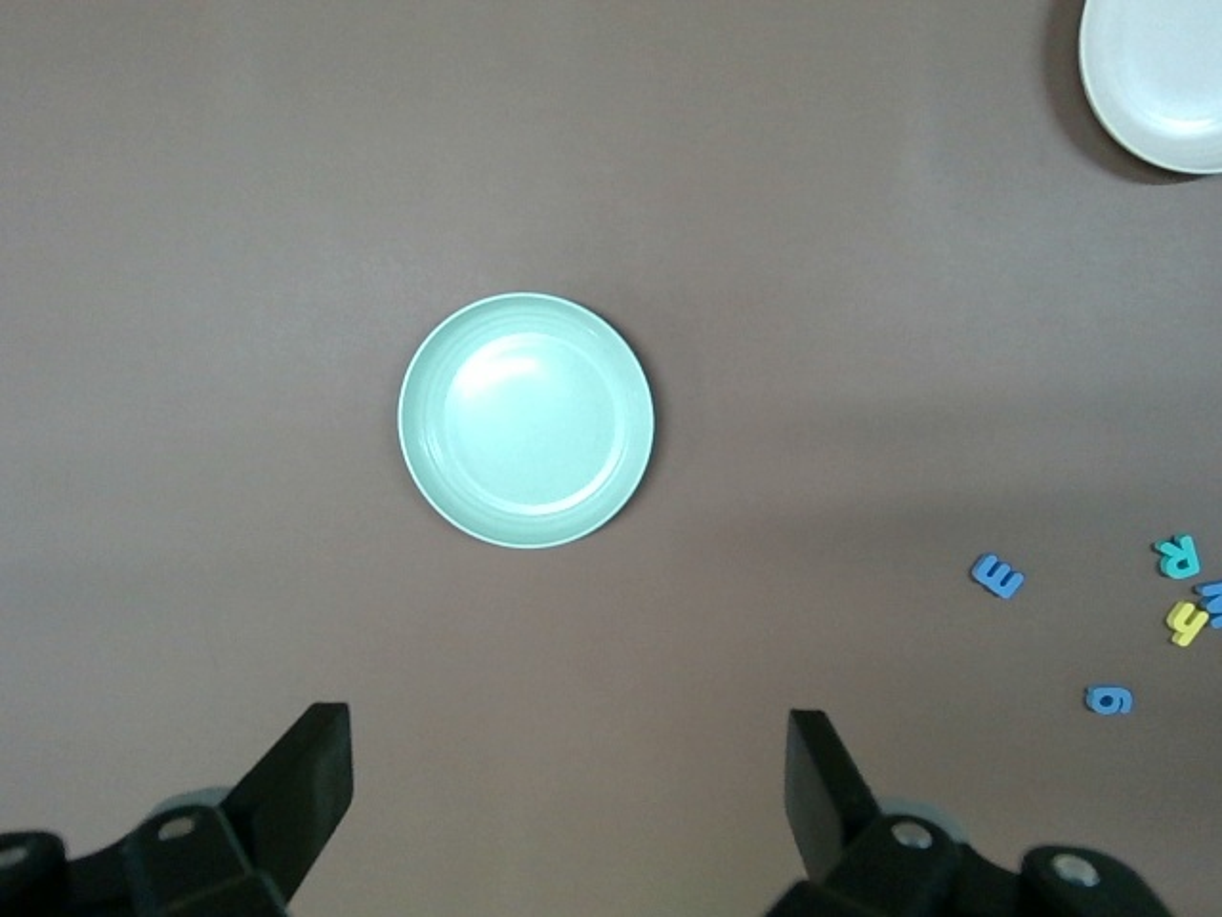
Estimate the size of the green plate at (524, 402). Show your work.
Real span ≈ 19.9 cm
Edges: (526, 293), (526, 547)
Span in the image = 547 − 293 = 254 px
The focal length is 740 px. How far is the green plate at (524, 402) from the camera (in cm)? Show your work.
Depth = focal length × real span ÷ span in the image = 740 × 19.9 ÷ 254 = 58.0 cm
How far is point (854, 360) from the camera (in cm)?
58.7
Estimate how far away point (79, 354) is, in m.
0.601
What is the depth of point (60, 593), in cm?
63.1
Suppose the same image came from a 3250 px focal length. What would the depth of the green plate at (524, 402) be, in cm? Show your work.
Depth = focal length × real span ÷ span in the image = 3250 × 19.9 ÷ 254 = 254.6 cm
